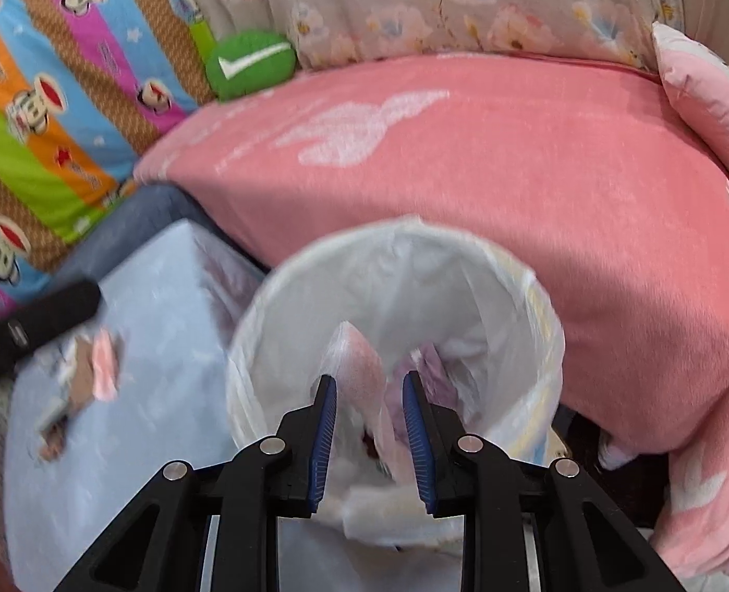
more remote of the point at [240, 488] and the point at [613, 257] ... The point at [613, 257].
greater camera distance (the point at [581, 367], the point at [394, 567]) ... The point at [581, 367].
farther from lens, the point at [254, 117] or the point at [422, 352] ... The point at [254, 117].
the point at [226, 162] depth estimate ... 50 cm.
